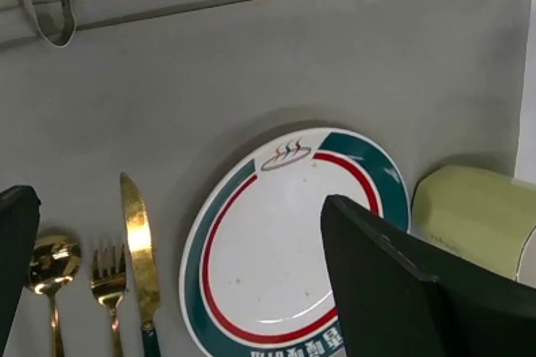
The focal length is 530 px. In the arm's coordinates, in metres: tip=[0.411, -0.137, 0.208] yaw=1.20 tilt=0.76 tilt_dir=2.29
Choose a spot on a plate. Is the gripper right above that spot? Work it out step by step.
Plate: at (256, 293)
Going straight down, the gripper lands at: (65, 106)
Offset right in the image: about 0.137 m
Offset up in the image: about -0.155 m
Image right, in the arm's axes = (cos(yaw), sin(yaw)) = (cos(1.20), sin(1.20)) = (0.362, 0.932)
Image up, in the arm's axes = (-sin(yaw), cos(yaw)) = (-0.932, 0.362)
Move = offset right * image right + offset up * image up = 0.137 * (0.362, 0.932) + (-0.155) * (-0.932, 0.362) = (0.194, 0.072) m
Goal = tip + move = (0.411, -0.137) + (0.194, 0.072) = (0.605, -0.065) m
Length of the move = sqrt(0.194^2 + 0.072^2) = 0.207 m
Lined up (within 0.02 m)? 0.207 >= 0.02, so no
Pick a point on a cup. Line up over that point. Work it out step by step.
Cup: at (528, 232)
Going straight down, the gripper lands at: (65, 106)
Offset right in the image: about 0.282 m
Offset up in the image: about -0.087 m
Image right, in the arm's axes = (cos(yaw), sin(yaw)) = (cos(1.20), sin(1.20)) = (0.362, 0.932)
Image up, in the arm's axes = (-sin(yaw), cos(yaw)) = (-0.932, 0.362)
Move = offset right * image right + offset up * image up = 0.282 * (0.362, 0.932) + (-0.087) * (-0.932, 0.362) = (0.183, 0.231) m
Goal = tip + move = (0.411, -0.137) + (0.183, 0.231) = (0.594, 0.094) m
Length of the move = sqrt(0.183^2 + 0.231^2) = 0.295 m
Lined up before moving (within 0.02 m)? 0.295 >= 0.02, so no
